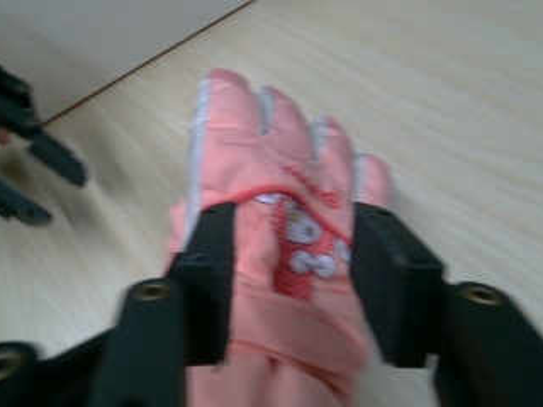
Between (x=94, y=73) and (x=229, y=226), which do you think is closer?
(x=229, y=226)

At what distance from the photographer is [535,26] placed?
315mm

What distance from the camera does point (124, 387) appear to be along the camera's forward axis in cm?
4.7

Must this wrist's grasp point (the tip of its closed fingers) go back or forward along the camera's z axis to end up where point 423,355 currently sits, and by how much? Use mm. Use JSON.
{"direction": "back", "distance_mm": 37}

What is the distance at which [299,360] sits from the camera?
0.475 feet

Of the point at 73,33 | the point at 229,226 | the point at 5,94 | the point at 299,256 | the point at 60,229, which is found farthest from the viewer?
the point at 73,33

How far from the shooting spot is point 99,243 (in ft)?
0.815

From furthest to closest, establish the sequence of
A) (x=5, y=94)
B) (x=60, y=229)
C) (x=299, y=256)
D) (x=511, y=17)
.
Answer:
(x=511, y=17)
(x=60, y=229)
(x=5, y=94)
(x=299, y=256)

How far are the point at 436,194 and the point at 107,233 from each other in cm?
22.2

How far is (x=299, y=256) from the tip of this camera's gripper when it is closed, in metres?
0.069

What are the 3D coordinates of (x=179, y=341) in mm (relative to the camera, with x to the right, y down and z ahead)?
(-14, 21, 55)

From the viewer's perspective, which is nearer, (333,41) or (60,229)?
(60,229)

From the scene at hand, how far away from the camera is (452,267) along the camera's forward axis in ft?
0.706

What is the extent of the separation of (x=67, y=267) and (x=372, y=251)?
0.226 m

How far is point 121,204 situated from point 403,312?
23.6 cm

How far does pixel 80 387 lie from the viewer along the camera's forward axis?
0.060 m

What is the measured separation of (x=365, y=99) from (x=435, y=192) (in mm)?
96

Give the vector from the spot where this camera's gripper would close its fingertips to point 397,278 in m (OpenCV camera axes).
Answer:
(0.020, 0.008, -0.040)

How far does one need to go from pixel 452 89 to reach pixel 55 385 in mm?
312

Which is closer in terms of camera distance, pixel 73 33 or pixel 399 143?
pixel 399 143

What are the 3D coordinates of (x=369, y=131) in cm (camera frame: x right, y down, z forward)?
(7.2, -5.3, 27.6)

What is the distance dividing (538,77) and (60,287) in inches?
14.74

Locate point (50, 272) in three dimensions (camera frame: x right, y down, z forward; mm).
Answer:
(-149, 46, 241)

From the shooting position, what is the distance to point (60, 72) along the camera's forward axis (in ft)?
1.011

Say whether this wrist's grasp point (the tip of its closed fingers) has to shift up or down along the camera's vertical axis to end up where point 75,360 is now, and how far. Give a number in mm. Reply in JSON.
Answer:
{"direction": "down", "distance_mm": 20}

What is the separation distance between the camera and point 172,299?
65mm

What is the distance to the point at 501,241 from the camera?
0.722 ft
